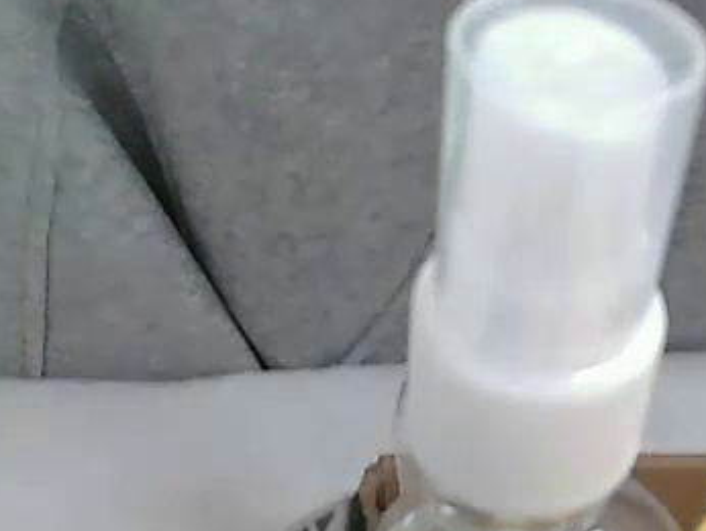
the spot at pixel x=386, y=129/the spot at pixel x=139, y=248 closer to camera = The spot at pixel x=386, y=129.
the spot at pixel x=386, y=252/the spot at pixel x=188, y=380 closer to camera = The spot at pixel x=386, y=252.
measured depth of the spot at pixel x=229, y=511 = 271 millimeters.
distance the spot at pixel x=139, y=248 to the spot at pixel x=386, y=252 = 75 millimeters.
